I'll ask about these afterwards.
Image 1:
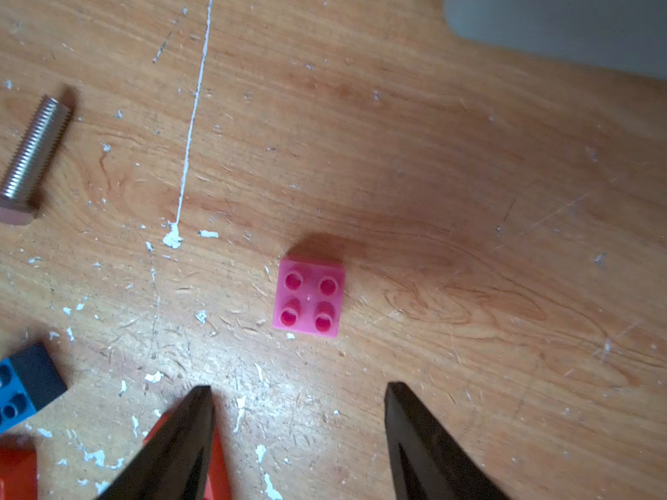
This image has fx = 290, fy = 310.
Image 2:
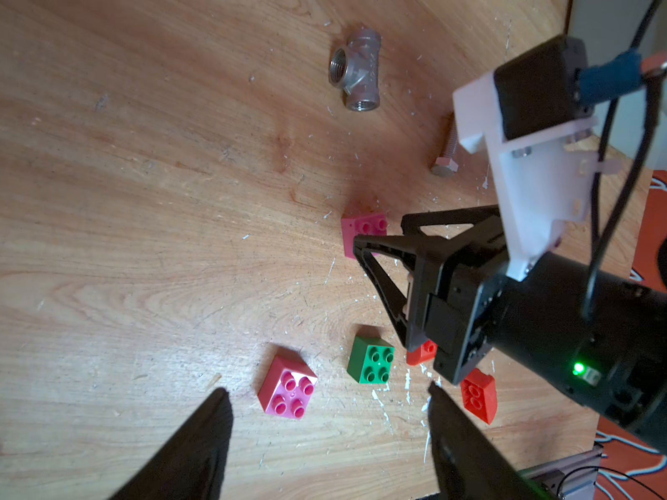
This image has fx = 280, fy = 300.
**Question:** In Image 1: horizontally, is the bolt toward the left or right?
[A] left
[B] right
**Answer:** [A]

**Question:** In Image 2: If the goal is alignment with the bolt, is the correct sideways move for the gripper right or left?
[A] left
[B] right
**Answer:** [B]

